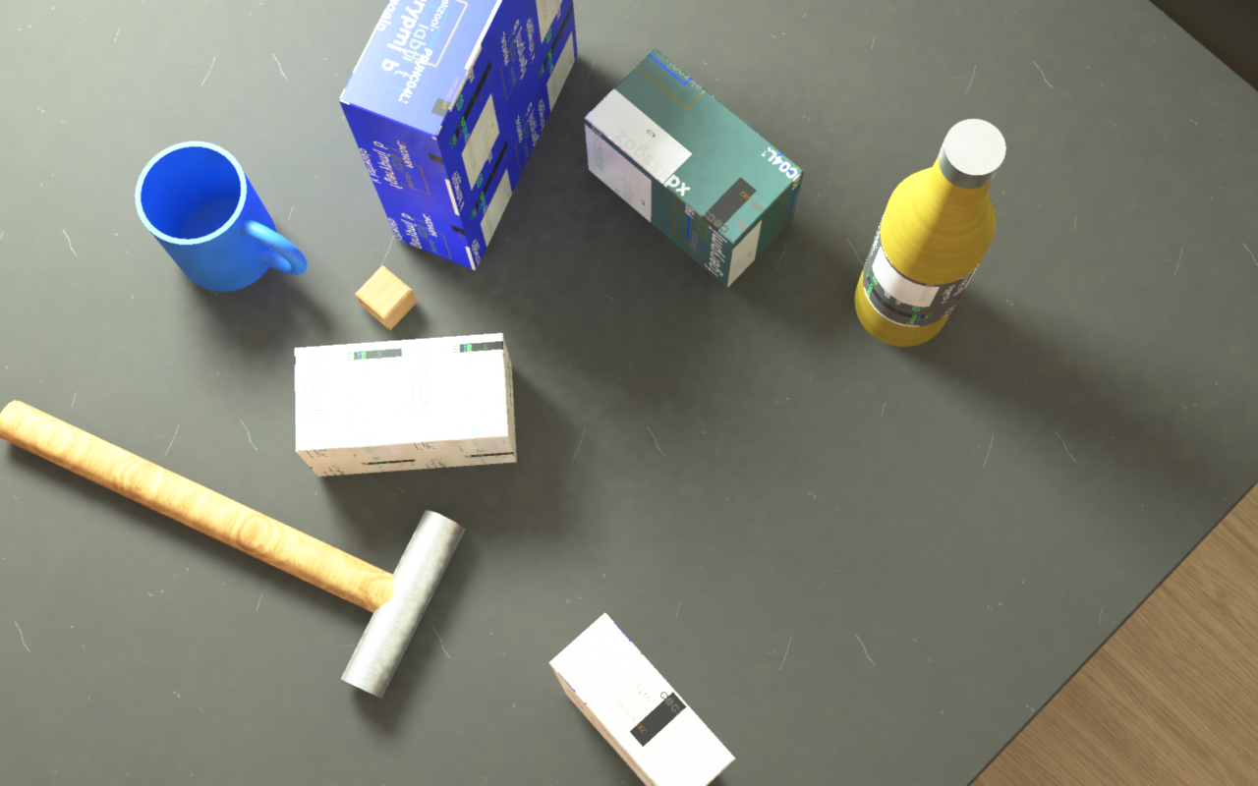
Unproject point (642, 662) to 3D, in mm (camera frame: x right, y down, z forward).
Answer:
(6, 130, 764)

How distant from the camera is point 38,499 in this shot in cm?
97.0

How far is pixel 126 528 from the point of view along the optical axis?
3.165ft

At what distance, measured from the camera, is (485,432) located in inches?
35.89

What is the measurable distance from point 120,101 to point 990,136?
0.581m

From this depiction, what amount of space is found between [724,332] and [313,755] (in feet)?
1.171

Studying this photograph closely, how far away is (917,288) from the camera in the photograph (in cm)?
89.0

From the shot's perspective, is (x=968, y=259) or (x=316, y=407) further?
(x=316, y=407)

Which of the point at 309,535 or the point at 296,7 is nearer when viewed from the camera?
the point at 309,535

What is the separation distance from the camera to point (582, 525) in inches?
37.87

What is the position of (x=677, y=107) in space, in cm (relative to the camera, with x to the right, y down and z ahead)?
(2.9, -17.2, 95.2)

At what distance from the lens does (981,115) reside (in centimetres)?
103.3

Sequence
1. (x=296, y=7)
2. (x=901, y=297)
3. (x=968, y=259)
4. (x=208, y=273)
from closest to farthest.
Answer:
(x=968, y=259) → (x=901, y=297) → (x=208, y=273) → (x=296, y=7)

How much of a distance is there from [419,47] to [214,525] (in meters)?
0.313

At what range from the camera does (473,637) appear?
94.4 centimetres

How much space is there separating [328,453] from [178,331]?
155mm

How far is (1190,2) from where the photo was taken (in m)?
1.079

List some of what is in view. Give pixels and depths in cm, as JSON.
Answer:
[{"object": "box", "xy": [638, 709], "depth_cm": 75.8}, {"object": "hammer", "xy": [262, 537], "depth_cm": 93.6}]
